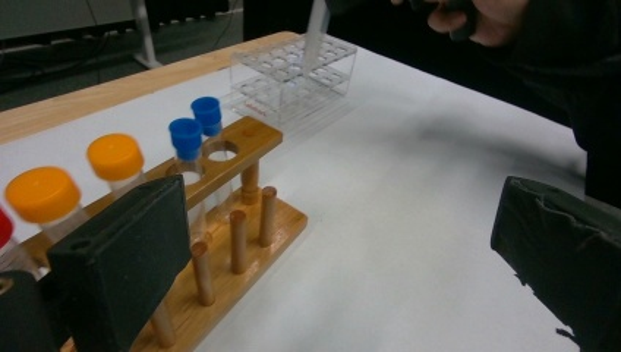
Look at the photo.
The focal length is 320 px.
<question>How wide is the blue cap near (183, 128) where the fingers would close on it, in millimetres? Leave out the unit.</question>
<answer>14</answer>
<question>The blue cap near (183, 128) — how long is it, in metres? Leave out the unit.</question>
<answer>0.022</answer>
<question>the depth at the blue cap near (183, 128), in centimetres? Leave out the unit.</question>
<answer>16.5</answer>
